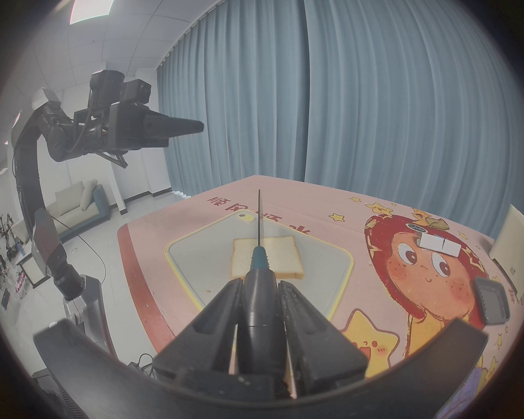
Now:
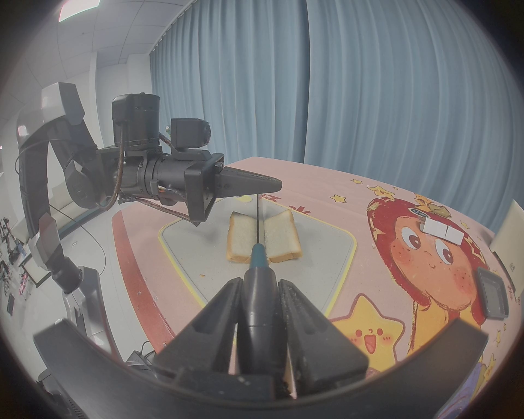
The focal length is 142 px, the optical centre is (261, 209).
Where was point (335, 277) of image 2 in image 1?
[332, 293]
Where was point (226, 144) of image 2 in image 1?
[229, 162]
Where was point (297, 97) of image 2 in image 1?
[298, 116]
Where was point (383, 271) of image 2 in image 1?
[378, 287]
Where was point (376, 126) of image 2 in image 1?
[374, 143]
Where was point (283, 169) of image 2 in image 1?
[284, 188]
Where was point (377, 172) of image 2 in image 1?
[377, 187]
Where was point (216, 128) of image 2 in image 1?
[220, 146]
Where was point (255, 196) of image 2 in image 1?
[256, 216]
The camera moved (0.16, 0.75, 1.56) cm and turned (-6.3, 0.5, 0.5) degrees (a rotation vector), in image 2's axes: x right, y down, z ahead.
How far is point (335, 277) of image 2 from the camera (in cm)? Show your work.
In image 1: (332, 293)
Lens distortion: too large to triangulate
Depth ~ 13.7 cm
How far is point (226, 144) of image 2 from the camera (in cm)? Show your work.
In image 1: (229, 162)
Lens distortion: small
Corrected for the turn = (229, 162) rotated by (6.3, -0.5, -0.5) degrees = (226, 144)
Shift in x = 226 - 226 = 0 px, too small to triangulate
Depth ~ 140.9 cm
